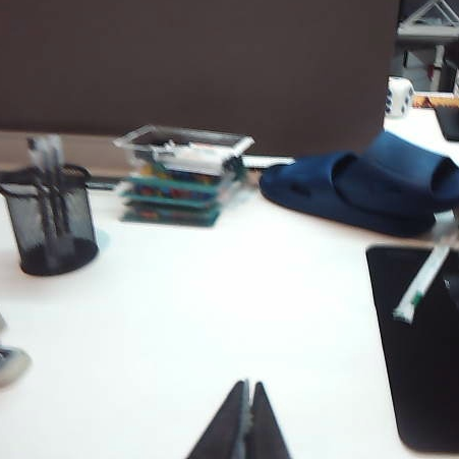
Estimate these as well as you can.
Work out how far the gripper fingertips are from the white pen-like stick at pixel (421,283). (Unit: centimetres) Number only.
43.4
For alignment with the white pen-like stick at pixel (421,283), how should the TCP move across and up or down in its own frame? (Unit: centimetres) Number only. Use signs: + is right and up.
(14.2, -24.5)
